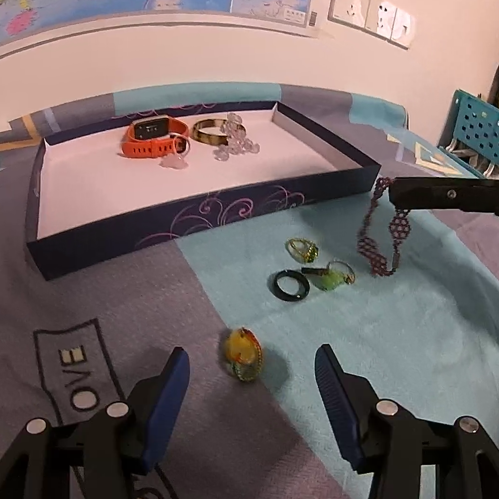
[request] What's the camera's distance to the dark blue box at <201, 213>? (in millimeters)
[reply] 183 mm
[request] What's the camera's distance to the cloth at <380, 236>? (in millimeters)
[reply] 223 mm
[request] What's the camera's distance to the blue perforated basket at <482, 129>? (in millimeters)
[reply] 584 mm
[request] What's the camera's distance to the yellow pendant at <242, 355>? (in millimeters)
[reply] 133 mm
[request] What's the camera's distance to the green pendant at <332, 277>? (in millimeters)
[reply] 177 mm
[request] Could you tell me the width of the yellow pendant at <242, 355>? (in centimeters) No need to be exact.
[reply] 2 cm
